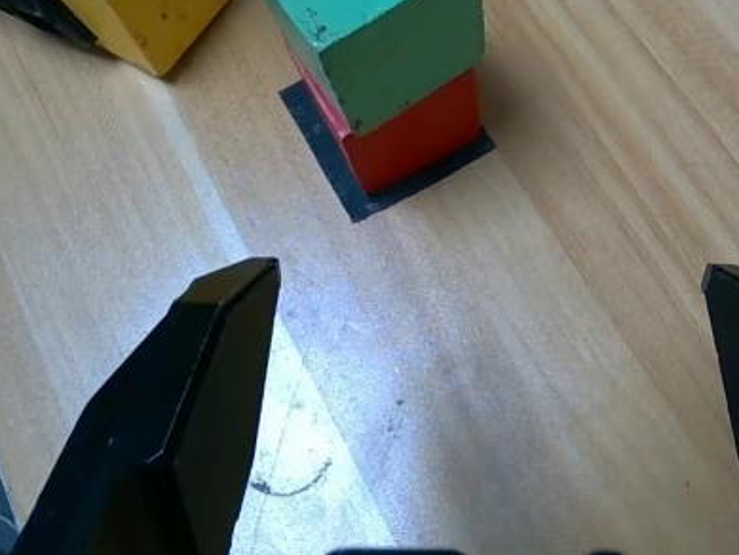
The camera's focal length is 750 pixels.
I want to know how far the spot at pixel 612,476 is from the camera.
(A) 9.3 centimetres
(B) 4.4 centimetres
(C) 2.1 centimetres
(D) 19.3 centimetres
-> D
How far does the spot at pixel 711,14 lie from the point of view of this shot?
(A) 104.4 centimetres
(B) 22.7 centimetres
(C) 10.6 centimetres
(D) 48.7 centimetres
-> B
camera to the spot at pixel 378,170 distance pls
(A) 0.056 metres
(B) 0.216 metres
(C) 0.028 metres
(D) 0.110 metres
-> B
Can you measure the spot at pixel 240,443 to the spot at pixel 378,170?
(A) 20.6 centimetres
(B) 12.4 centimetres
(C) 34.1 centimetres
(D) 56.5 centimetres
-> B
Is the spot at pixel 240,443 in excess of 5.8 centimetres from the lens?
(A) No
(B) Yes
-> B
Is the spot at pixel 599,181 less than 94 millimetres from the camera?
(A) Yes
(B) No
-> B
